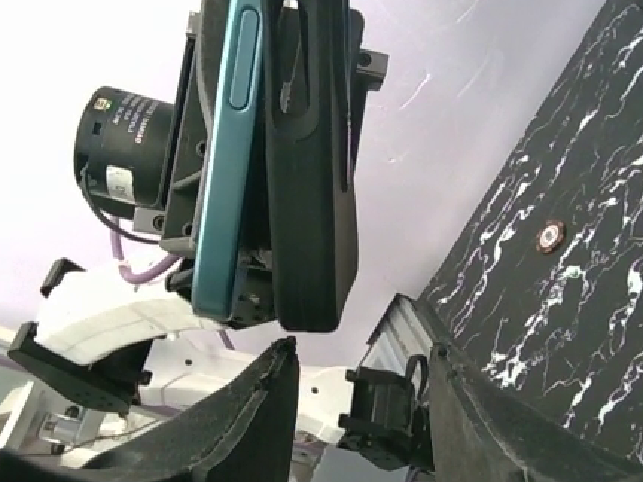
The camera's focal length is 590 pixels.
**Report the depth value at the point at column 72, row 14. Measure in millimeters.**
698 millimeters

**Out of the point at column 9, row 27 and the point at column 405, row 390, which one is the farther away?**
the point at column 9, row 27

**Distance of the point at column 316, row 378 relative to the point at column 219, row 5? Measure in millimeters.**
404 millimeters

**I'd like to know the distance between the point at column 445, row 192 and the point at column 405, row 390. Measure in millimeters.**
351 millimeters

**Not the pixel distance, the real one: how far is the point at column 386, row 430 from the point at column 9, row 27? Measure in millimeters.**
606 millimeters

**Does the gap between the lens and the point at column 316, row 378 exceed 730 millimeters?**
no

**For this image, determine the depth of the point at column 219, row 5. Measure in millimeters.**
214 millimeters

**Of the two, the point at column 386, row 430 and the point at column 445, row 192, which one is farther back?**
the point at column 445, row 192

